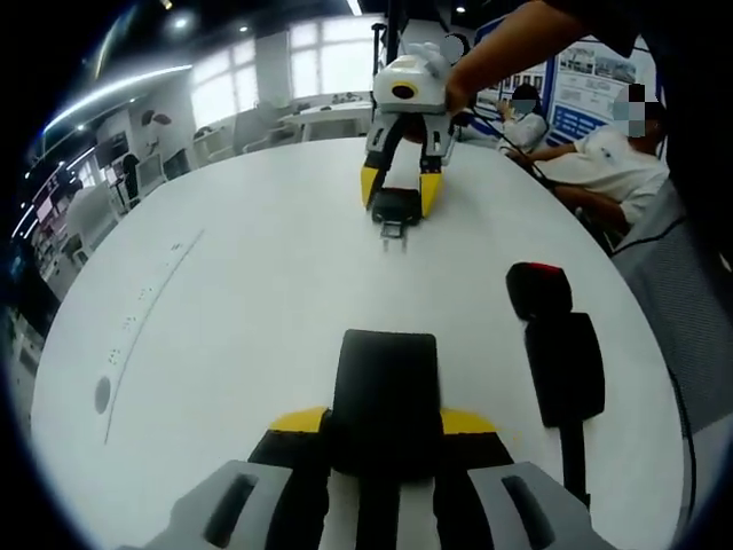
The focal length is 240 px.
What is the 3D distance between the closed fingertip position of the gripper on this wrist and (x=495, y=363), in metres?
0.081

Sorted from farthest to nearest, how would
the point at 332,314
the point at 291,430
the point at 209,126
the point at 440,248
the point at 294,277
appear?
1. the point at 209,126
2. the point at 440,248
3. the point at 294,277
4. the point at 332,314
5. the point at 291,430

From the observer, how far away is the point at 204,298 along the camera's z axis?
0.605 ft

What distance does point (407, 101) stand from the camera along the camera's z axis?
7.82 inches

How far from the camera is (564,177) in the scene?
73.0cm

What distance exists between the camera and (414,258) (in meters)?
0.212

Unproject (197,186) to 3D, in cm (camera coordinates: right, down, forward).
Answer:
(-42.6, -25.9, 41.4)

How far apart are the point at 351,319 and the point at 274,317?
0.059 metres

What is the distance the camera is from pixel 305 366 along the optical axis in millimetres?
146

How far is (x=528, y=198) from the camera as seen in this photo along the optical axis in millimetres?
314

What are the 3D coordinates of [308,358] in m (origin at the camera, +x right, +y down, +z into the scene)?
(-0.045, 0.041, 0.150)

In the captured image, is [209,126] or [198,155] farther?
[209,126]

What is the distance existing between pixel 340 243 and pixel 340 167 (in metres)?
0.227

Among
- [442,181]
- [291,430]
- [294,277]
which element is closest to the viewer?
[291,430]

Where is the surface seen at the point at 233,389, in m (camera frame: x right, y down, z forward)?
(-0.096, 0.062, 0.132)

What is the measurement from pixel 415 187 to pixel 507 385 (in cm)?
27.8

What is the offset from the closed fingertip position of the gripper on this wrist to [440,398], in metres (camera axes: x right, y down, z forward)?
(0.034, 0.002, 0.015)

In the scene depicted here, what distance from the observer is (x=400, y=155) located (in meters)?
0.420

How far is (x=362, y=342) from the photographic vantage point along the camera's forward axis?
4.57 inches

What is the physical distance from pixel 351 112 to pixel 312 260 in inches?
70.50

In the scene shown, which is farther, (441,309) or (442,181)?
(442,181)

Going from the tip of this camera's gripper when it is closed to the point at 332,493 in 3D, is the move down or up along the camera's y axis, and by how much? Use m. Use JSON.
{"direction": "down", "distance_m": 0.044}

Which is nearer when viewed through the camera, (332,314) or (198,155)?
(332,314)

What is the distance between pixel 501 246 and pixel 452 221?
0.201ft

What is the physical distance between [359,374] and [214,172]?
0.658 meters

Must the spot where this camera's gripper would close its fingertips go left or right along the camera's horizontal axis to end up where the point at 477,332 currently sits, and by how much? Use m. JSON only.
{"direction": "right", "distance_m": 0.067}

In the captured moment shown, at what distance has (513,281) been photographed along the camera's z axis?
0.567 feet
